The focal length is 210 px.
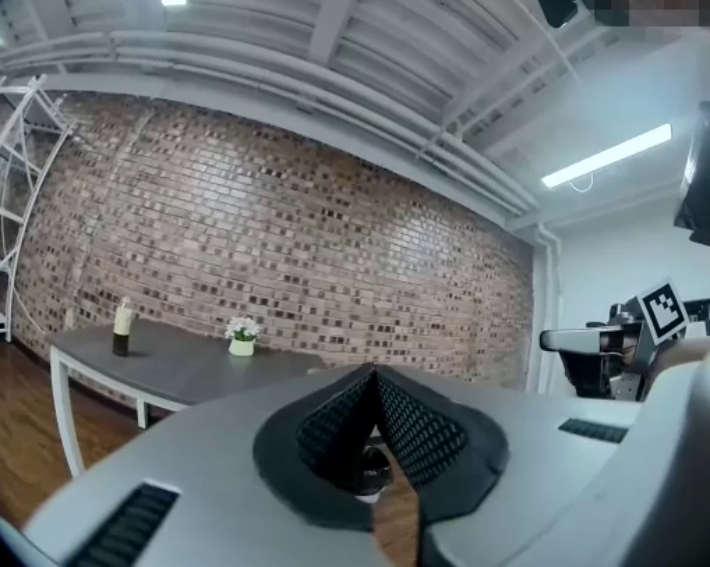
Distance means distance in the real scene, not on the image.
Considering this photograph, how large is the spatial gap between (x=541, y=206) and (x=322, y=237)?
2.553 m

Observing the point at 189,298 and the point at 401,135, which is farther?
the point at 401,135

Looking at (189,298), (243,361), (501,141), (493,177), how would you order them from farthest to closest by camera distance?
(493,177)
(501,141)
(189,298)
(243,361)

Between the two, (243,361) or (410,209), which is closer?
(243,361)

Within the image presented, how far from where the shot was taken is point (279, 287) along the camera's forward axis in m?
1.372

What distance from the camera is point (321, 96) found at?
1.134 metres

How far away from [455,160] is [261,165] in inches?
63.53

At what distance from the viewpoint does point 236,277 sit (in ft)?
4.189

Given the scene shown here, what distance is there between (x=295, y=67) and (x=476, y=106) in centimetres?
148.7

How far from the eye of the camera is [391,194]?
169.7cm

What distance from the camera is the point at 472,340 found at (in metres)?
1.965

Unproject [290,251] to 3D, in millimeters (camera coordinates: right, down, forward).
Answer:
(-439, -212, 1403)

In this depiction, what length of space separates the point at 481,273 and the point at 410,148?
1.517 m

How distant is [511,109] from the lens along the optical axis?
1161mm

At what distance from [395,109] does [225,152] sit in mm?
1279

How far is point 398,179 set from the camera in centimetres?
173.2

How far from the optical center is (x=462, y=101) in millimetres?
1096

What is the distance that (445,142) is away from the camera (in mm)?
1447

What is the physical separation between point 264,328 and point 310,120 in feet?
5.445

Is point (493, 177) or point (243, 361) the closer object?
point (243, 361)

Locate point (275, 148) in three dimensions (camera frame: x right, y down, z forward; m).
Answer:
(-0.630, -1.003, 1.361)

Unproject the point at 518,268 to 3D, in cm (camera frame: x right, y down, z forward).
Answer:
(220.6, -14.9, 237.0)

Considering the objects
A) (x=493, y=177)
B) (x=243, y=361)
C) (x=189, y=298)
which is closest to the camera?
(x=243, y=361)
